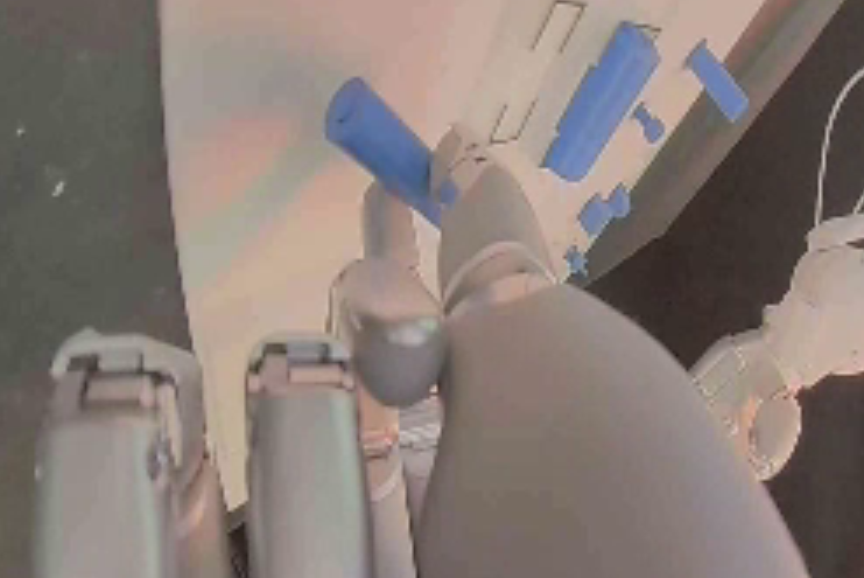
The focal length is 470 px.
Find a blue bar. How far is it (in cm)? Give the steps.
Pixel: (624, 68)
Edge pixels: (557, 170), (646, 32)
Size in pixels = √((646 − 557)² + (170 − 32)²) = 164 px
Actual size ≈ 6.2 cm
Depth = focal length × actual size ÷ size in pixels = 470 × 6.2 ÷ 164 = 17.8 cm
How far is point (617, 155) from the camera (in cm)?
31.8
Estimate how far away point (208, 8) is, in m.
0.083
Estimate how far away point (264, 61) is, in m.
0.103
